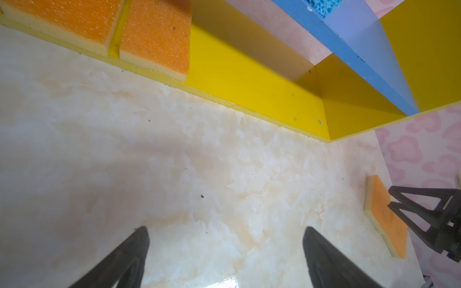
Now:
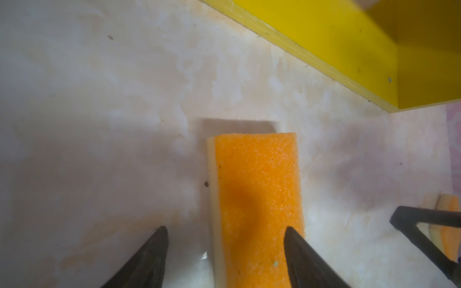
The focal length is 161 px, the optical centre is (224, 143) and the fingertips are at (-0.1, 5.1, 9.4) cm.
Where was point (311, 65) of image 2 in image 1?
[263, 119]
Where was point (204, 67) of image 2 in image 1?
[197, 129]
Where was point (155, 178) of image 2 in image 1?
[173, 193]
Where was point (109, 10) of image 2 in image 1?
[148, 107]
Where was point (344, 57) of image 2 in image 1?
[283, 112]
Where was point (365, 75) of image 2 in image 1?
[300, 121]
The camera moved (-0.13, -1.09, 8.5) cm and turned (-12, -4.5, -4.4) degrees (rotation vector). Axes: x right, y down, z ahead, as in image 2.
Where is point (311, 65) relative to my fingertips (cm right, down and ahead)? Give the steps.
Match in image 1: (263, 119)
Lens distortion: small
Without the rotation = (263, 119) rotated by (12, 4.5, 4.4) degrees = (282, 86)
Shift in x = 282 − 311 = -29 px
Pixels from centre = 282 − 224 = 58 px
Depth = (focal length × move right − pixels from centre × move ahead) ÷ shift = (161 × (-0.13) − 58 × 8.5) ÷ (-29) = (-20.93 − 493) ÷ (-29) = -513.93 ÷ (-29) = 17.7 cm
Right of the camera ≈ 9.5 cm
Down from the camera ≈ -8.0 cm
From the fingertips = (right, down, depth) − fingertips = (9.5, -8.0, 17.7) − (-0.1, 5.1, 9.4) = (9.6, -13.1, 8.3) cm
Would closing now pinch that exact spot? no
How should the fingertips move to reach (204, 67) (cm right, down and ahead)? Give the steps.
Match in image 1: (197, 129)
Lens distortion: small, but non-square pixels can throw off triangulation
Estimated depth ≈ 11.8 cm
Right of the camera ≈ -1.5 cm
Down from the camera ≈ -5.2 cm
From the fingertips = (right, down, depth) − fingertips = (-1.5, -5.2, 11.8) − (-0.1, 5.1, 9.4) = (-1.4, -10.3, 2.4) cm
Would closing now pinch that exact spot? no
